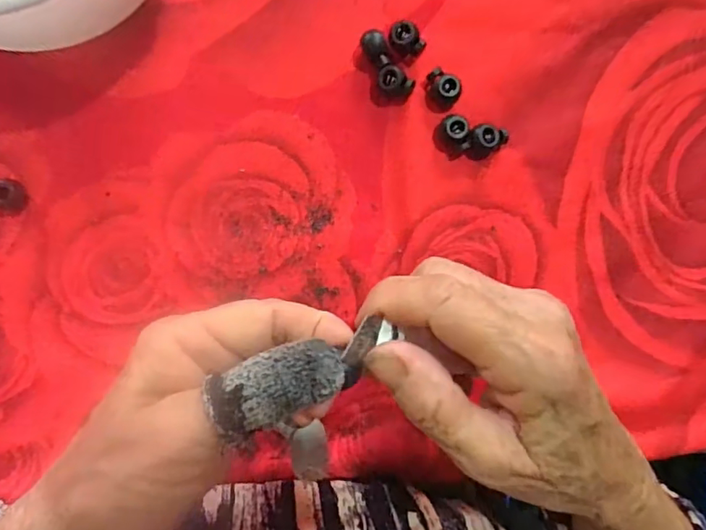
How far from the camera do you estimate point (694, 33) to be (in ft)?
0.98

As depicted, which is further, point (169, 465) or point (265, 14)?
point (265, 14)

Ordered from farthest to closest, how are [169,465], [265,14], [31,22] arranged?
[265,14], [31,22], [169,465]

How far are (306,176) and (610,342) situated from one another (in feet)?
0.61

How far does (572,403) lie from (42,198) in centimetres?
25.5

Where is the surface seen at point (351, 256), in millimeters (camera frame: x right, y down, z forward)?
(-1, -4, 279)

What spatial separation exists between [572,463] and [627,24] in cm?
23.8

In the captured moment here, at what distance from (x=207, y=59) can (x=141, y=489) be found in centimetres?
20.4

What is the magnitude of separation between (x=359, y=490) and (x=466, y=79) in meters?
0.22

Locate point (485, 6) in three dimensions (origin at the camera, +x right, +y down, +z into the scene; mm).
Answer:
(70, -137, 286)

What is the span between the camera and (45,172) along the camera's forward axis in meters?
0.27

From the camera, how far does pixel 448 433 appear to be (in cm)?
18.1

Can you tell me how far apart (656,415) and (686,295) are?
0.218 feet

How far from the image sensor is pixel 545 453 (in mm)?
181

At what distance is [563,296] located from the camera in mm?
286

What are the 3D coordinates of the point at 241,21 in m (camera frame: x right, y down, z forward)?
(-0.057, -0.125, 0.276)

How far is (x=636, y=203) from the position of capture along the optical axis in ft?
0.96

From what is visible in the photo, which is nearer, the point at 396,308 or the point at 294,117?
the point at 396,308

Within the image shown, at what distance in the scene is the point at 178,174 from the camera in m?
0.27

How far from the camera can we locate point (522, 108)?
28.9 cm

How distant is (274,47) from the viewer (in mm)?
278

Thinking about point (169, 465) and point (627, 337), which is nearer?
point (169, 465)

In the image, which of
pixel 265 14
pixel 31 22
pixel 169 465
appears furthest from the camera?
pixel 265 14
